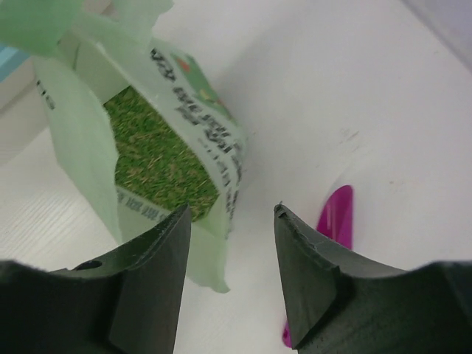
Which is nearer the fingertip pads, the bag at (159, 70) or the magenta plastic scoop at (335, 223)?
The bag.
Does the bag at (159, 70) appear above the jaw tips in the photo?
Yes.
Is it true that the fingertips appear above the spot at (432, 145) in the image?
No.
